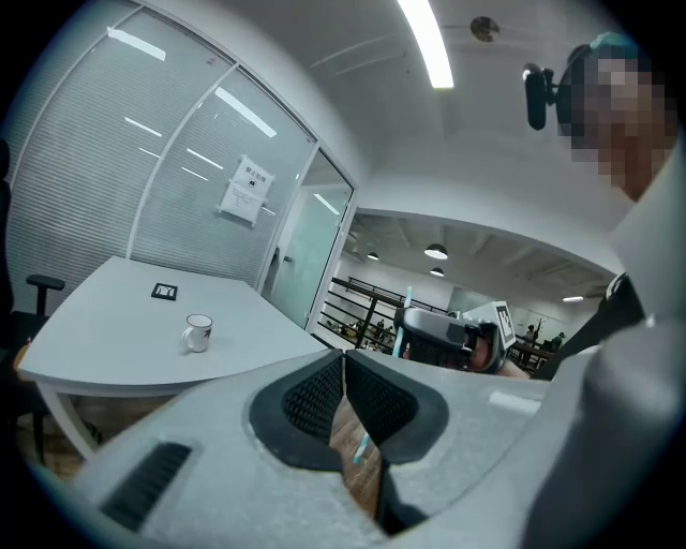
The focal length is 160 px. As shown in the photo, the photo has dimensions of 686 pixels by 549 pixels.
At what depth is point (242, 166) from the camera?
1.001m

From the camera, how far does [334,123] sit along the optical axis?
1.526 meters

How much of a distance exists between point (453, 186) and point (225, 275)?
2.767 meters

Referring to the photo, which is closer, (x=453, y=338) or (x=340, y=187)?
(x=453, y=338)

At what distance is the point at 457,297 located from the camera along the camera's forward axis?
5.206m

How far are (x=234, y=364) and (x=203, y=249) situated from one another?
3.378 feet

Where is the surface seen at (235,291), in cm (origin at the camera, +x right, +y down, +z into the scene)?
(-71.9, 12.6, 95.8)

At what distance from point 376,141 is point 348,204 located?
128.7 cm

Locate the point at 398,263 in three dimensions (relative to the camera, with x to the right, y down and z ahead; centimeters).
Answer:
(200.4, -33.2, 571.7)

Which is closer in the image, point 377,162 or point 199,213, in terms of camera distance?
point 199,213

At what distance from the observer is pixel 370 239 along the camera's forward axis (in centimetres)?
596.9

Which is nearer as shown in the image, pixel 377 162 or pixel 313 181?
pixel 313 181

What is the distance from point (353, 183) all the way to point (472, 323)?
94.88 inches

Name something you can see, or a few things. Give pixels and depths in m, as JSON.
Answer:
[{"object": "cup", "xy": [197, 332], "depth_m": 0.338}]

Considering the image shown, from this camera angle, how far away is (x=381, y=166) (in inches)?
92.19

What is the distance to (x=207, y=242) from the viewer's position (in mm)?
990

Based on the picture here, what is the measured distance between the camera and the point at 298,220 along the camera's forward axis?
102.53 inches

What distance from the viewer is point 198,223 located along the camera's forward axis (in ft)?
2.953
